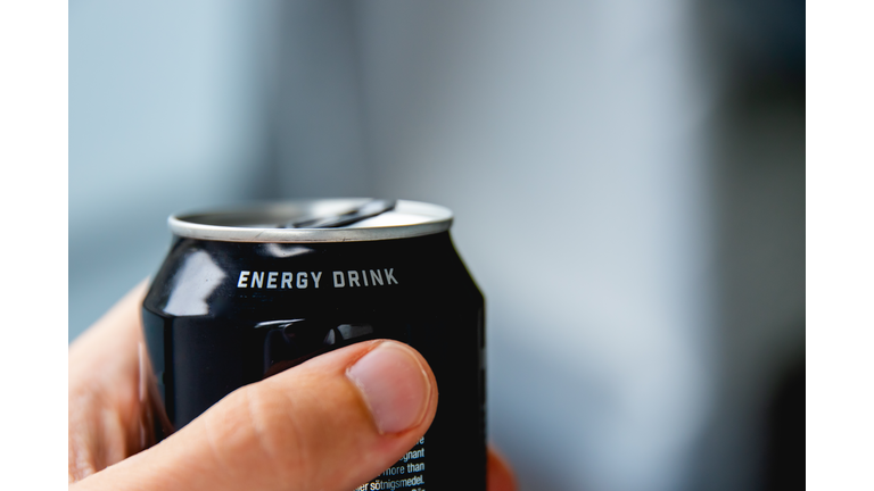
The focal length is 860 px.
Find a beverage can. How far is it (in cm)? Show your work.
Pixel: (320, 308)
Opposite edges: (156, 274), (484, 352)
Span in the image = √((484 − 156)² + (352 − 274)²) = 337 px
Real span ≈ 5.7 cm
Distance from the camera = focal length × real span ÷ span in the image = 860 × 5.7 ÷ 337 = 14.5 cm
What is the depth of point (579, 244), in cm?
24.7
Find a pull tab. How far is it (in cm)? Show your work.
Pixel: (345, 217)
Opposite edges: (280, 227), (396, 202)
Span in the image = √((396 − 280)² + (227 − 202)²) = 119 px
Real span ≈ 2.4 cm
Distance from the camera = focal length × real span ÷ span in the image = 860 × 2.4 ÷ 119 = 17.3 cm
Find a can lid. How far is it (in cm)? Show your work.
Pixel: (315, 221)
Opposite edges: (170, 225), (450, 216)
Span in the image = √((450 − 170)² + (225 − 216)²) = 280 px
Real span ≈ 5.6 cm
Distance from the camera = focal length × real span ÷ span in the image = 860 × 5.6 ÷ 280 = 17.2 cm
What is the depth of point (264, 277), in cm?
14.3
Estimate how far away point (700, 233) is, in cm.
22.9
